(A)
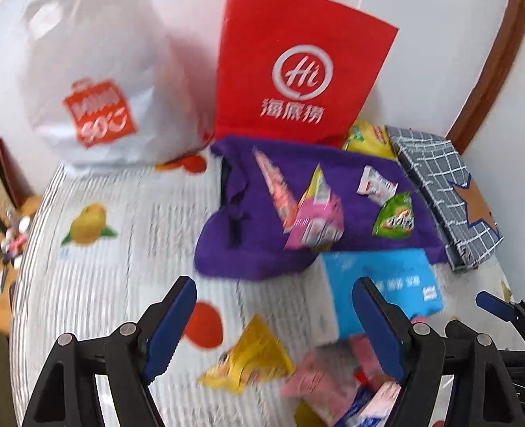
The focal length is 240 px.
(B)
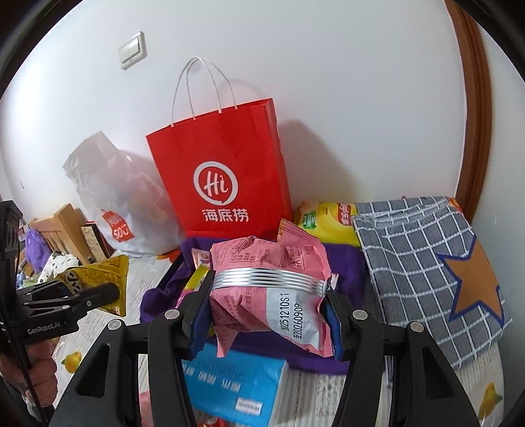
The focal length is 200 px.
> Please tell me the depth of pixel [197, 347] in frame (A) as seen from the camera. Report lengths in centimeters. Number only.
20.3
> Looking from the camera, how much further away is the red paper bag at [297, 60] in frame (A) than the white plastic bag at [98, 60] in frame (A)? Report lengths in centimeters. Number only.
10.4
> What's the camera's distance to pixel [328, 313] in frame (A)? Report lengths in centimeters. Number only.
20.1
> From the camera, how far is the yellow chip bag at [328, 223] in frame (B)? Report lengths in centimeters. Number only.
37.2
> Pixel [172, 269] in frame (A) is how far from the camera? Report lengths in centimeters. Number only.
24.9
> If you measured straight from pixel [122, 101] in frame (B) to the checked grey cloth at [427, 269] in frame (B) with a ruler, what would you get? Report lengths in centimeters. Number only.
76.9
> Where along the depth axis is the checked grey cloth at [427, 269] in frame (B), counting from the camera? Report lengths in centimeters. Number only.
24.6
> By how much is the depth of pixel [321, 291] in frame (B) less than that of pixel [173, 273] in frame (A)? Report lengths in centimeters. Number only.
15.7
